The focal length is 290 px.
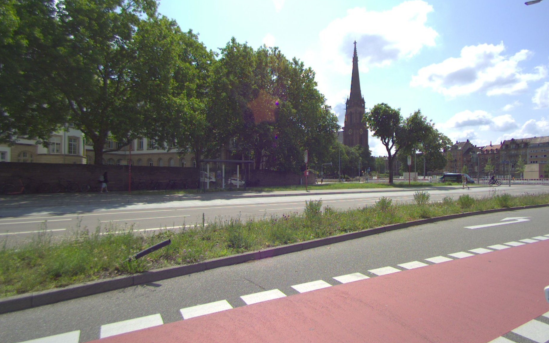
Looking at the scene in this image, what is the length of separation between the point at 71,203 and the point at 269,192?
12.5 meters

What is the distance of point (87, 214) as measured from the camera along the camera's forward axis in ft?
38.5

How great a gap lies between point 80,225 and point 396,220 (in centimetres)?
912

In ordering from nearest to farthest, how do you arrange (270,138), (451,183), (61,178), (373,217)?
(373,217)
(61,178)
(270,138)
(451,183)

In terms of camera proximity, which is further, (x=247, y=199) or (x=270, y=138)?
(x=270, y=138)

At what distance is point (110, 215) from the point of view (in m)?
11.5

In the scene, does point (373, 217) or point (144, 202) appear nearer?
point (373, 217)

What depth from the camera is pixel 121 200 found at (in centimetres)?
1733

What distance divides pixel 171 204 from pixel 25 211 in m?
6.27

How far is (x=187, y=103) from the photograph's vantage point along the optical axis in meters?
24.7

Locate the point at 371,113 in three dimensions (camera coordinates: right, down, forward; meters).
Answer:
(13.55, -7.84, 41.09)

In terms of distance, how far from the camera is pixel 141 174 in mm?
27581

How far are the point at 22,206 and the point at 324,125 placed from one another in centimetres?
4503

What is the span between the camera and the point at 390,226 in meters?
7.75

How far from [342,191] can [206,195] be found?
11985mm

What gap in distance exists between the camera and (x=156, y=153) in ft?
201

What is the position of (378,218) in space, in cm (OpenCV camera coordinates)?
(287, 126, 808)

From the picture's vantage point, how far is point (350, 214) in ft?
26.8

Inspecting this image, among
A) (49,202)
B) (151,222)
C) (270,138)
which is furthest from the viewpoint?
(270,138)

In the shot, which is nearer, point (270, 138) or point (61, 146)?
point (270, 138)

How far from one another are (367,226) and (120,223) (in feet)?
23.9

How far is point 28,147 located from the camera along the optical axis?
45153 millimetres

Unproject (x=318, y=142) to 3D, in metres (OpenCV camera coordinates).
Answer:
(7.37, -4.73, 49.18)
